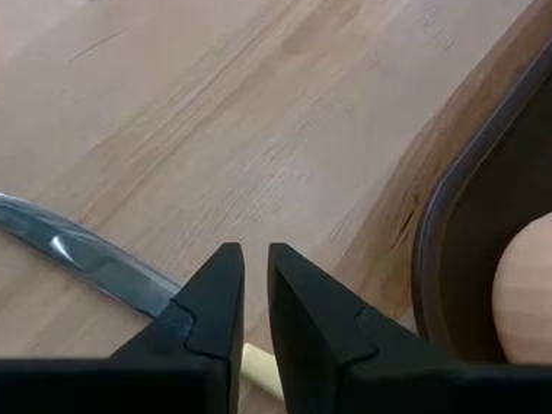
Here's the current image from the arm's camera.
Tap the handle seen at 258,365 on its side nearest the knife seen at 121,276. Does it scoot right or left as the camera sees it? Format: JSON
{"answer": "right"}
If you push the knife seen at 121,276 sideways from its left side, as seen from the camera, does it move toward the gripper or away from the gripper? Format: JSON
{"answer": "toward the gripper"}
